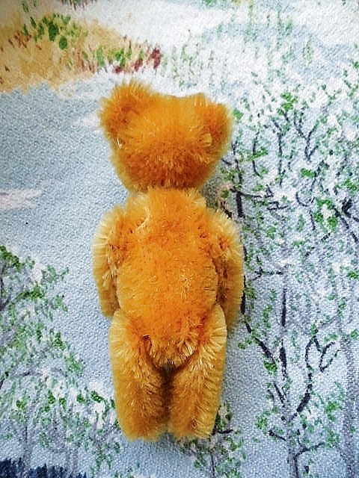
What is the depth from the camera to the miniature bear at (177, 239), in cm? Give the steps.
Edges: (152, 89), (152, 438)
True size parallel to the image plane ~ 9.5 cm
Size in pixels = 438 - 89 = 349 px
Focal length ~ 360 px
Depth = focal length * true size / size in pixels = 360 * 9.5 / 349 = 9.8 cm
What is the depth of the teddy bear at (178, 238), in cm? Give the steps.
Edges: (151, 89), (151, 440)
True size parallel to the image plane ~ 9.6 cm
Size in pixels = 440 - 89 = 351 px
Depth = focal length * true size / size in pixels = 360 * 9.6 / 351 = 9.8 cm
